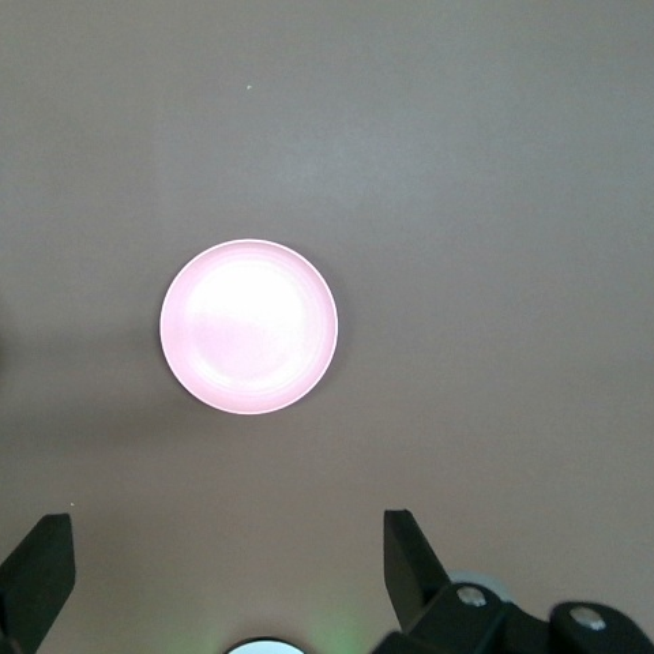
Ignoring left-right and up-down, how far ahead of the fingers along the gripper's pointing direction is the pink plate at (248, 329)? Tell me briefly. Estimated 0.441 meters.
